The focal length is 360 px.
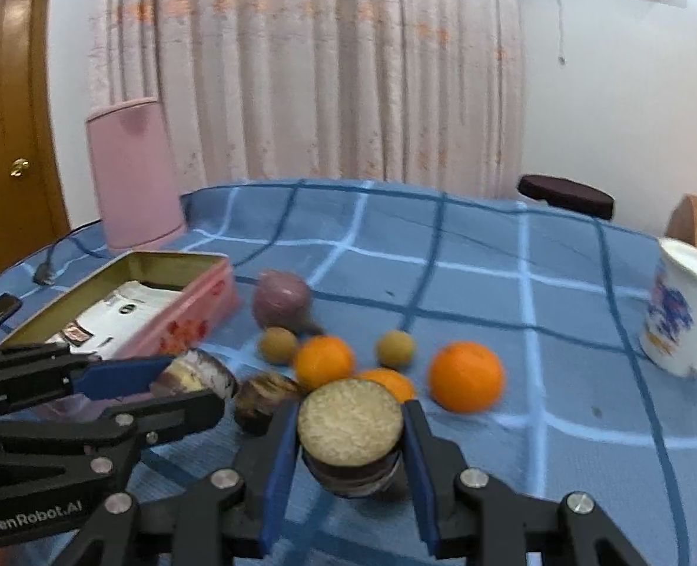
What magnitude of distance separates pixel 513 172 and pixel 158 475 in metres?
2.64

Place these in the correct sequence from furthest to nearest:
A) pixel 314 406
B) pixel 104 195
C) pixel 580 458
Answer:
1. pixel 104 195
2. pixel 580 458
3. pixel 314 406

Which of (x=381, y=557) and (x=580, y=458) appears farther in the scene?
(x=580, y=458)

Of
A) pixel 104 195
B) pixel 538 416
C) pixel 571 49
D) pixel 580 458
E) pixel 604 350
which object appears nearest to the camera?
pixel 580 458

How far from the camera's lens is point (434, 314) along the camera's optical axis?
0.30m

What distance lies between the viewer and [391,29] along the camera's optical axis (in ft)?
4.26

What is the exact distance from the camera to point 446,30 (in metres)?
1.52

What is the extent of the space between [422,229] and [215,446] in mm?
335

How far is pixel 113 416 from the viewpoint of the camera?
0.335 feet

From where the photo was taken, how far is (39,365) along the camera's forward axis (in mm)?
117

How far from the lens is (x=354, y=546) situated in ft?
0.43

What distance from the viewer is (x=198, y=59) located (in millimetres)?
947

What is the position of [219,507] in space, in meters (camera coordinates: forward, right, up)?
(0.063, -0.028, -0.048)

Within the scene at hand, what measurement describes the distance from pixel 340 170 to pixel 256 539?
1.52 meters

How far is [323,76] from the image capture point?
49.19 inches

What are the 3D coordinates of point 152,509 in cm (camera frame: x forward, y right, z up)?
(6.2, -4.6, -5.1)

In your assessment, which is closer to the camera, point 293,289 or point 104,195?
point 293,289

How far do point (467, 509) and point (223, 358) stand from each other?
0.22 metres

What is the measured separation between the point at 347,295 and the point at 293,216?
0.20 m

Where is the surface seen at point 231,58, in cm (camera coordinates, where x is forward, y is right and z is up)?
(97.8, -37.9, 75.2)

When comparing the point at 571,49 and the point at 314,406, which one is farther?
the point at 571,49

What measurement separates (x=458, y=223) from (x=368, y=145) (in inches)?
45.19

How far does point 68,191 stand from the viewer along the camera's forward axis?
889 millimetres
